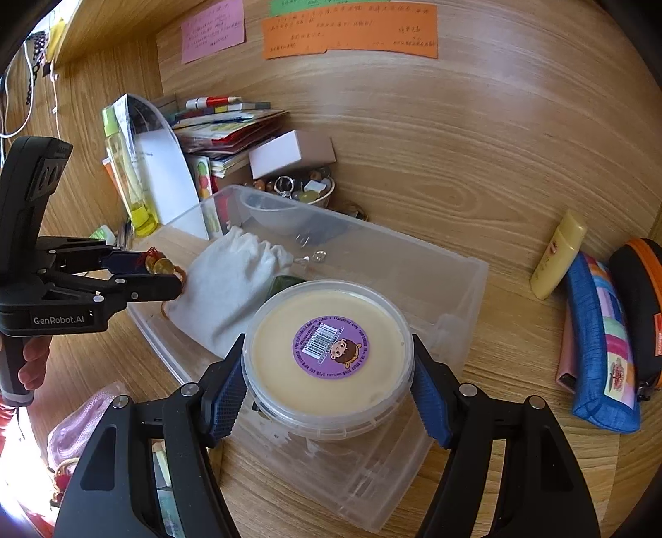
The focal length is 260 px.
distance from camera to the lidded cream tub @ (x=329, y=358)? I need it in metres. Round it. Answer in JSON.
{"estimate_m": 0.09}
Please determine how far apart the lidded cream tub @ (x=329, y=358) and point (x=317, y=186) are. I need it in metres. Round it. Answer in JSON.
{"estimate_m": 0.22}
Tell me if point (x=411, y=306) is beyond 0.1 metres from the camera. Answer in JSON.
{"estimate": true}
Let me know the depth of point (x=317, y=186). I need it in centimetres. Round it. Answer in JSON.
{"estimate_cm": 27}
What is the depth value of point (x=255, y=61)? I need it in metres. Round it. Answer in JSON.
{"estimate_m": 0.24}
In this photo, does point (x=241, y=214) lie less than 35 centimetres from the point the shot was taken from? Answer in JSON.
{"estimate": true}
